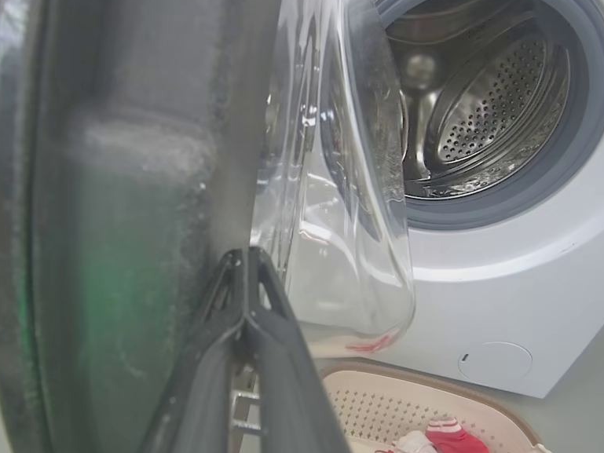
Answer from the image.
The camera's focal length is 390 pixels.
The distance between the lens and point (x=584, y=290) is 598 millimetres.
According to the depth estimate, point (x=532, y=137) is 562 millimetres from the camera.
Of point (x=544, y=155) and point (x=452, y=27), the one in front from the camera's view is point (x=544, y=155).
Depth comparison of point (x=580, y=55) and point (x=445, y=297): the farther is point (x=445, y=297).
